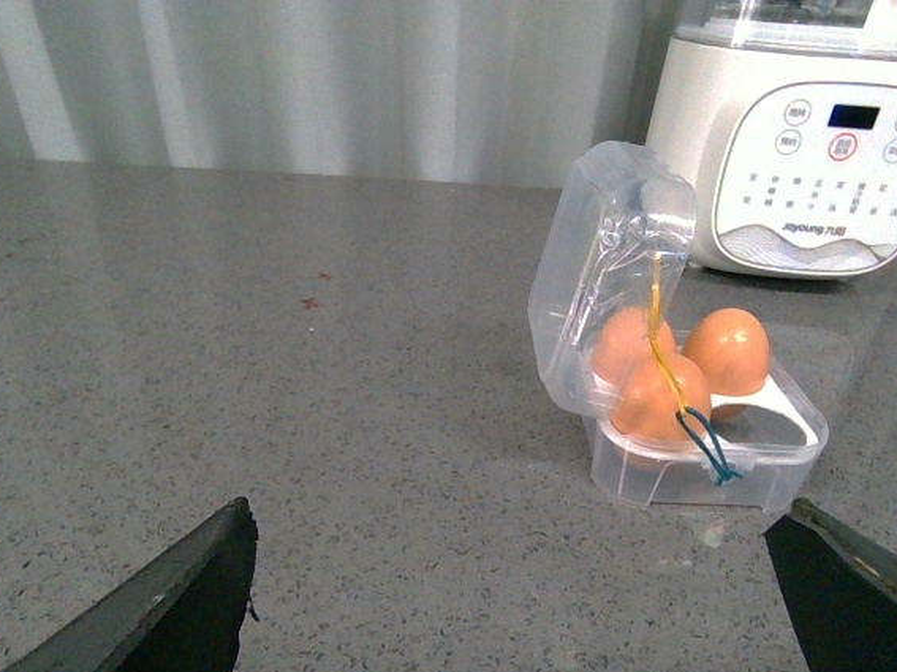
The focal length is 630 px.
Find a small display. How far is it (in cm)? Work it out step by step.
Position in the image: (853, 116)
Edge pixels: (831, 115), (875, 118)
Size in the image = √((875 - 831)² + (118 - 115)²) = 44 px
Real size ≈ 3.0 cm
Distance = focal length · real size / size in the image = 630 · 3.0 / 44 = 43.0 cm
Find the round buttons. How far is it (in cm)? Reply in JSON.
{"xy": [798, 111], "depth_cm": 42.9}
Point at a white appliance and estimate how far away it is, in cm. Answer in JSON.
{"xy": [813, 151], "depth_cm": 44.0}
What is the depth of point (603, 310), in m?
0.23
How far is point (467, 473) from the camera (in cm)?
28.9
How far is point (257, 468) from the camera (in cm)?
28.7
